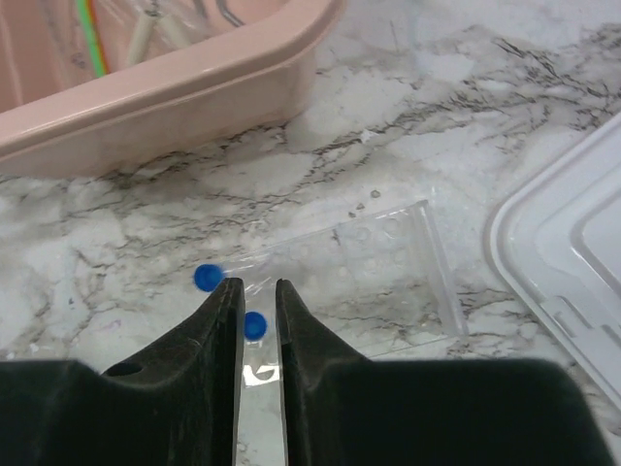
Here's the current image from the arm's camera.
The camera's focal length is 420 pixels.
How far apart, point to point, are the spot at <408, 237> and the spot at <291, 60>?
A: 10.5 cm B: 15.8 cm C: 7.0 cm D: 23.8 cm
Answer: B: 15.8 cm
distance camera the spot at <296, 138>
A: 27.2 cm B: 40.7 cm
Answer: A: 27.2 cm
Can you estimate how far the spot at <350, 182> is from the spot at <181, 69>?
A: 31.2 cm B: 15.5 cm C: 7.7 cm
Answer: B: 15.5 cm
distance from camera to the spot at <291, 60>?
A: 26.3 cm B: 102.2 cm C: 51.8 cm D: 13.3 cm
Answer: D: 13.3 cm
